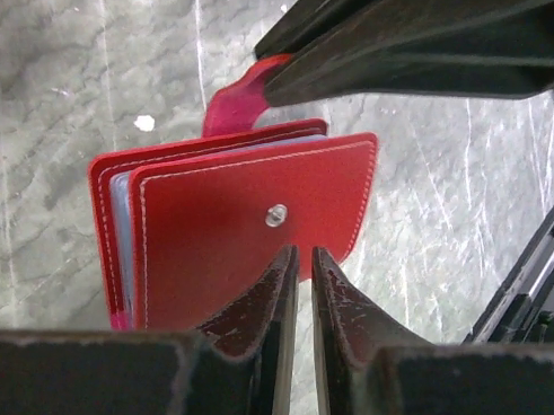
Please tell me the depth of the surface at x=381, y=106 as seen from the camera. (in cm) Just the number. 26.5
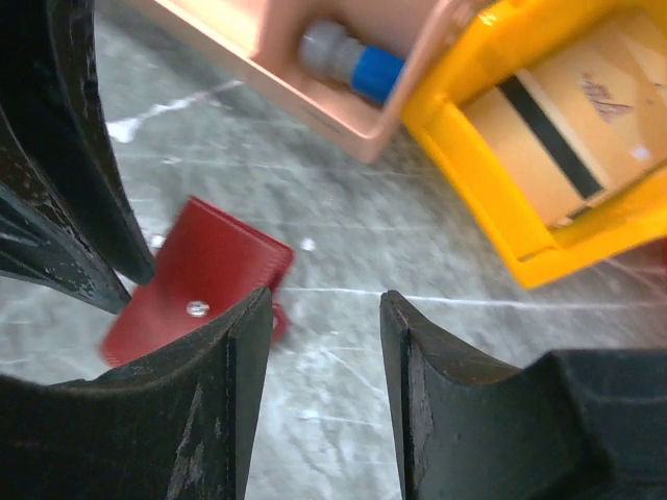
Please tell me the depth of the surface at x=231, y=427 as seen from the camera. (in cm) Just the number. 9.7
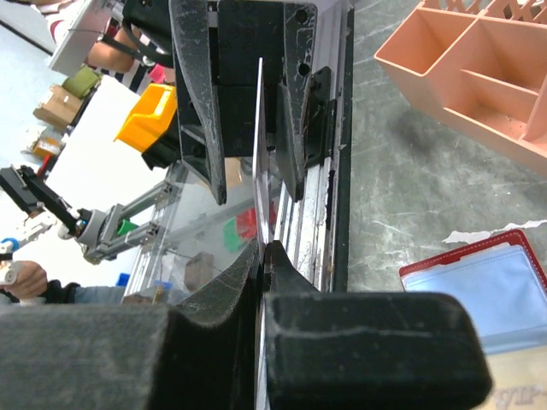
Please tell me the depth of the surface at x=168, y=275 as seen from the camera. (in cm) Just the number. 71.0
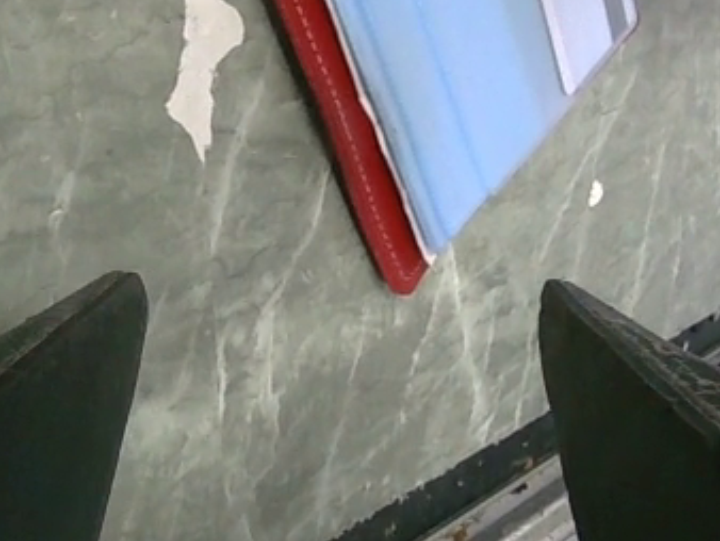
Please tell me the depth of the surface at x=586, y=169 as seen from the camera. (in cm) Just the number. 29.5
